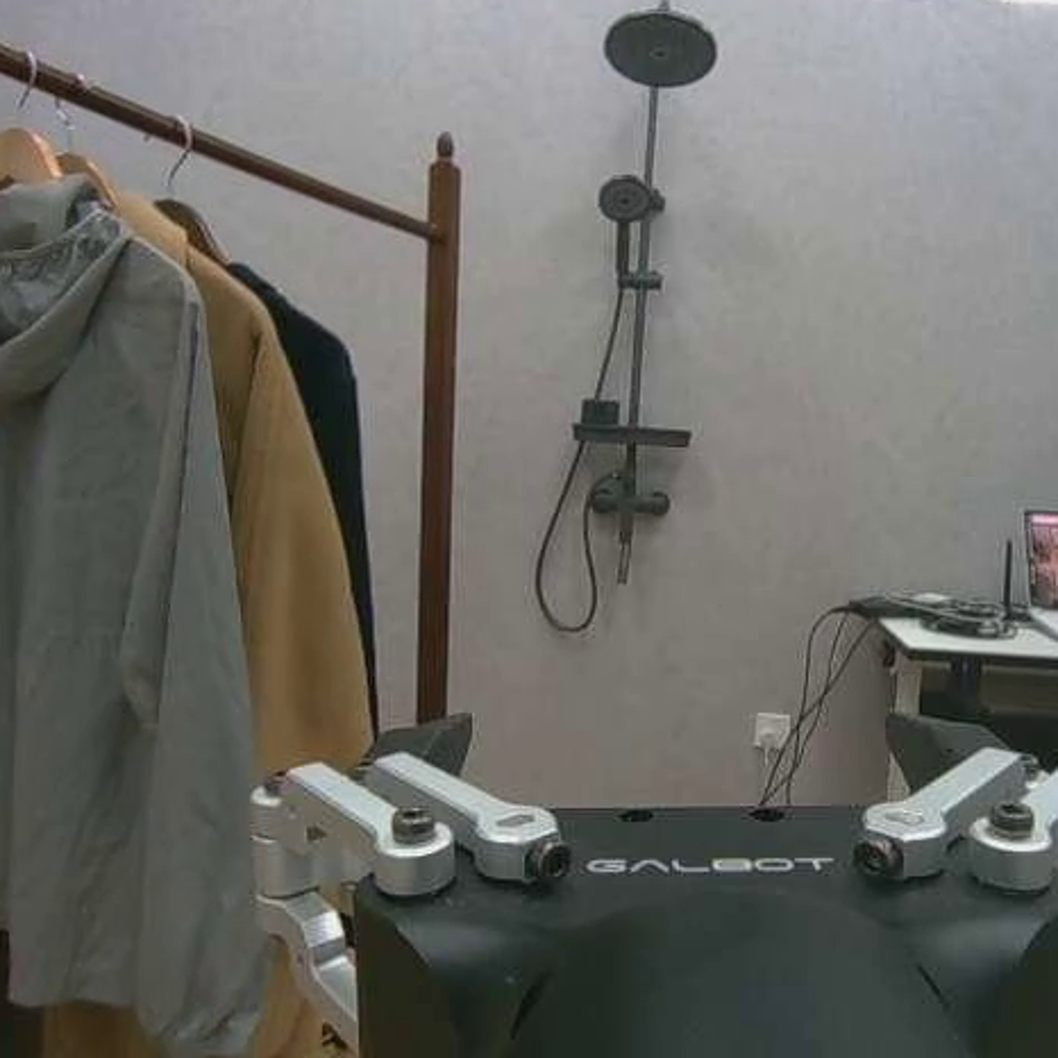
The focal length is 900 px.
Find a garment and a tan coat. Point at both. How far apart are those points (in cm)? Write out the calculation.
Garment: at (98, 627), depth ≈ 73.1 cm
Tan coat: at (300, 625), depth ≈ 77.6 cm
Gap in the image plane ≈ 15.2 cm
Depth gap = 77.6 - 73.1 = 4.5 cm
Straight-line distance = √(gap in the image plane² + depth gap²) = √(15.2² + 4.5²) = 15.9 cm
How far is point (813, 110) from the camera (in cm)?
211.1
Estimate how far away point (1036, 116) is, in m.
2.090
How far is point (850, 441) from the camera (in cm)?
218.5
